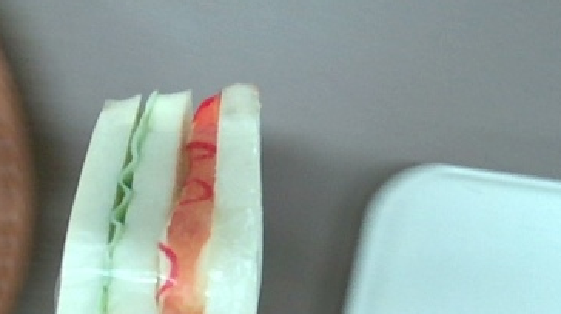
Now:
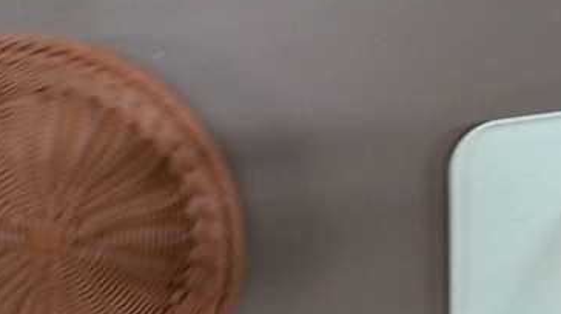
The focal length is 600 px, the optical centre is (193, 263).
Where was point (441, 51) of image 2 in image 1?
[398, 44]
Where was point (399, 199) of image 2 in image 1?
[291, 242]
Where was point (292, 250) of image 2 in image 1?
hidden
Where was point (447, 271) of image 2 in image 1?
out of view
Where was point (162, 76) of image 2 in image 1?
out of view
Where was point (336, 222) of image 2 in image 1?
hidden
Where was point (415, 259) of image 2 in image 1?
out of view
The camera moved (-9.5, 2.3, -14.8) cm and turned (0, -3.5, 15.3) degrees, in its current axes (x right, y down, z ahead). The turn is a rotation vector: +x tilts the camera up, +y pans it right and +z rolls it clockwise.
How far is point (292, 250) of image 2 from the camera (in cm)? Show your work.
Match in image 1: hidden, so can't triangulate
Estimated depth ≈ 48.2 cm
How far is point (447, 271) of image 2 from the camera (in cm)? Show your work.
Match in image 1: out of view, so can't triangulate
Estimated depth ≈ 48.8 cm
